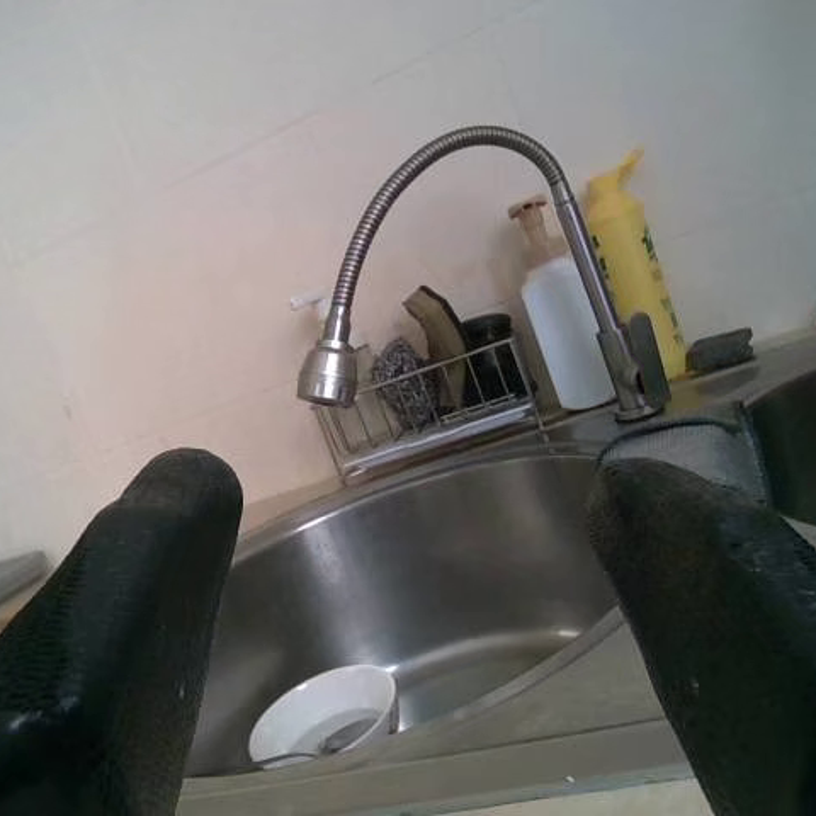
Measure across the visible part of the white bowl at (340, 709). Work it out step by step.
Actual size ~ 11.7 cm
Edge pixels: (250, 735), (398, 694)
Apparent size = sqrt((398 - 250)**2 + (735 - 694)**2) = 154 px
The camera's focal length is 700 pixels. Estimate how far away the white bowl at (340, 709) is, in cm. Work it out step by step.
Distance from the camera = focal length * actual size / apparent size = 700 * 11.7 / 154 = 53.2 cm
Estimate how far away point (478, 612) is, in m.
0.581
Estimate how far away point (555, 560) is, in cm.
53.8
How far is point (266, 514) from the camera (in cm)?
68.1
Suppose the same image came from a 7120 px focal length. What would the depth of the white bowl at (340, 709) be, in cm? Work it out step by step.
Distance from the camera = focal length * actual size / apparent size = 7120 * 11.7 / 154 = 540.9 cm
